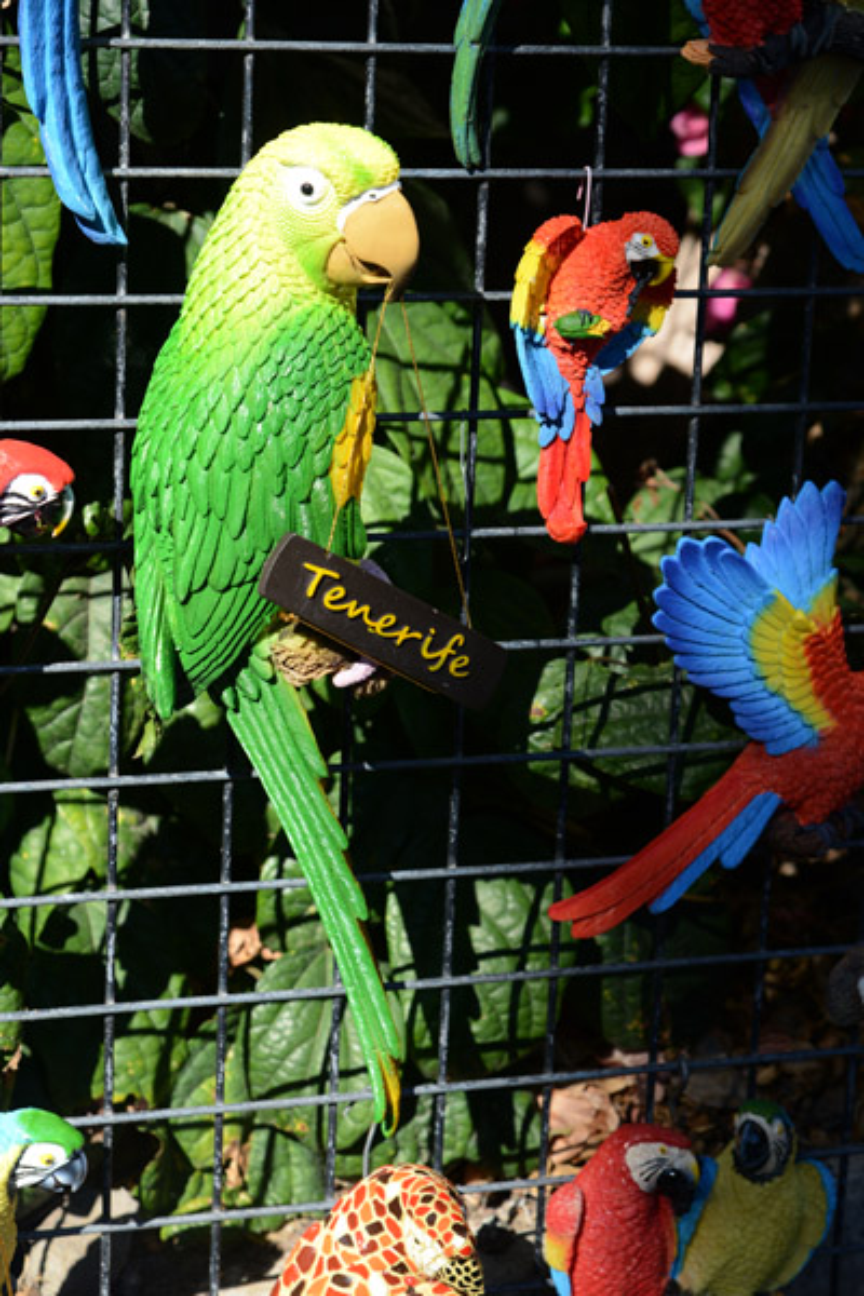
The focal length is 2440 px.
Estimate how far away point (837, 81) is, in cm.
100.7
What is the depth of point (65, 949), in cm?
117.5
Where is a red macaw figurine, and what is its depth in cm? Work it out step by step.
Pixel: (584, 338)
Edge pixels: (549, 532), (610, 221)
Apparent span = √((610 − 549)² + (532 − 221)²) = 317 px
Physical span ≈ 12.9 cm
Depth = focal length × physical span ÷ apparent span = 2440 × 12.9 ÷ 317 = 99.3 cm
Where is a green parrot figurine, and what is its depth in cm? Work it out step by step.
Pixel: (271, 478)
Edge pixels: (271, 150), (383, 1117)
Apparent span = √((383 − 271)² + (1117 − 150)²) = 973 px
Physical span ≈ 37.7 cm
Depth = focal length × physical span ÷ apparent span = 2440 × 37.7 ÷ 973 = 94.5 cm
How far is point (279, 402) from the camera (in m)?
0.935
